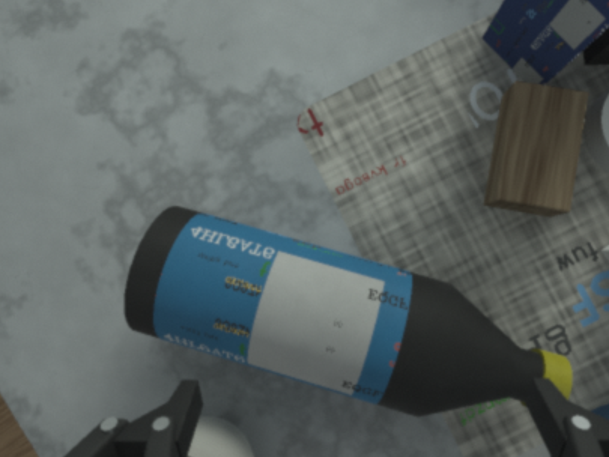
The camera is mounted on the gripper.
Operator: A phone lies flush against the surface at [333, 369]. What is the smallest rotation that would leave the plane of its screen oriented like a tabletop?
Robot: Approx. 33 degrees.
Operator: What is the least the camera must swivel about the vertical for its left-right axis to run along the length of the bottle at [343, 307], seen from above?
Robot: Approx. 16 degrees.
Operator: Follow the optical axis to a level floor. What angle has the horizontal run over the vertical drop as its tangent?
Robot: Approx. 7 degrees.
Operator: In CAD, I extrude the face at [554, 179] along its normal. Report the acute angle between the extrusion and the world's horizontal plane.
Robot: Approx. 90 degrees.
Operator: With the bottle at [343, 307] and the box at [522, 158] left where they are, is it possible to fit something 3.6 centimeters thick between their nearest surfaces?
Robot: Yep.
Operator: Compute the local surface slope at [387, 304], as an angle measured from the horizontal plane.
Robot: Approx. 29 degrees.
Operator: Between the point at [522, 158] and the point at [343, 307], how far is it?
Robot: Approx. 13.3 centimeters.
